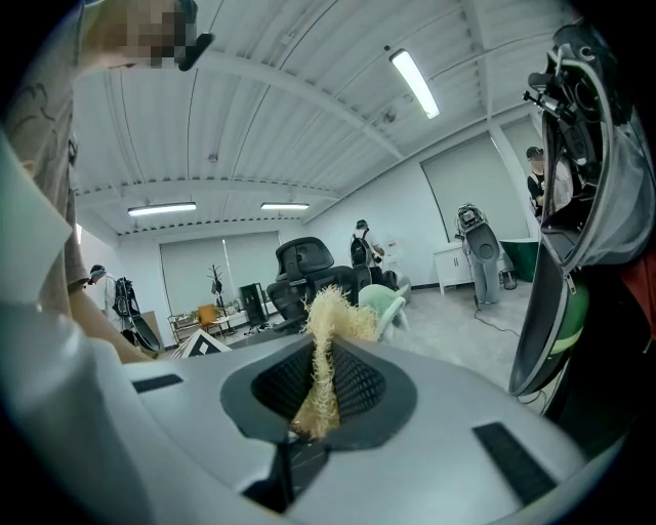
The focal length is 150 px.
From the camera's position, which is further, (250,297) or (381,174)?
(250,297)

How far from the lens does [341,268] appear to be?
69.3 centimetres

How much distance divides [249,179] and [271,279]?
8.889 ft

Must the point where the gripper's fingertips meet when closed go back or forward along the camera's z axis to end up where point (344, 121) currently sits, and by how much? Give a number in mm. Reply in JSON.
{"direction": "forward", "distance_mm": 1649}

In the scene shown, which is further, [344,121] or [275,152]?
[275,152]

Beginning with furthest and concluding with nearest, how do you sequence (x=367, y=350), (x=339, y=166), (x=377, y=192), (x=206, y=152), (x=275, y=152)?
(x=377, y=192), (x=339, y=166), (x=275, y=152), (x=206, y=152), (x=367, y=350)

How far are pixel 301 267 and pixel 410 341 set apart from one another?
1471mm

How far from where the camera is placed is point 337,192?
13.038 ft

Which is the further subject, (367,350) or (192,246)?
(192,246)

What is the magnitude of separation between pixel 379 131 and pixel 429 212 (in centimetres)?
174.2

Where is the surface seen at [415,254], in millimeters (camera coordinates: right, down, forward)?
(1820, -79, 2897)

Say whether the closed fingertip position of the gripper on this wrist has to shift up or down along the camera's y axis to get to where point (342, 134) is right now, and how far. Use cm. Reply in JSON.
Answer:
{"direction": "up", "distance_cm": 198.0}

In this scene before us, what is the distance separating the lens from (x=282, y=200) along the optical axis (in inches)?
145.57

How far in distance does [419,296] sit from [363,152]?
9.458 feet

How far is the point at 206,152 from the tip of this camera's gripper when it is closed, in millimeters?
2615

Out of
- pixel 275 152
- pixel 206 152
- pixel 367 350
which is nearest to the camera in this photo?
pixel 367 350

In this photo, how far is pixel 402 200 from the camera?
9.705 feet

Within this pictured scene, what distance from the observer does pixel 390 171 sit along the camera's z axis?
303.1 cm

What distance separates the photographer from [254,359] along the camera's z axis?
0.200 feet

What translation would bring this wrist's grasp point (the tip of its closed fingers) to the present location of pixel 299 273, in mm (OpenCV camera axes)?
(-116, 14, 600)

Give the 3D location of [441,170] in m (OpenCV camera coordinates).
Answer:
(2.206, -1.690, 2.329)

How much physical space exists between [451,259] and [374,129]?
7.699ft

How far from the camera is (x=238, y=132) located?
4.792 feet

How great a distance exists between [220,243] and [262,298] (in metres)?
1.874

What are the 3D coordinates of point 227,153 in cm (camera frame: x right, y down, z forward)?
(-140.2, -149.0, 171.1)

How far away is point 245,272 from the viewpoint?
3.915m

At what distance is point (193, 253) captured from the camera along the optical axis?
10.530ft
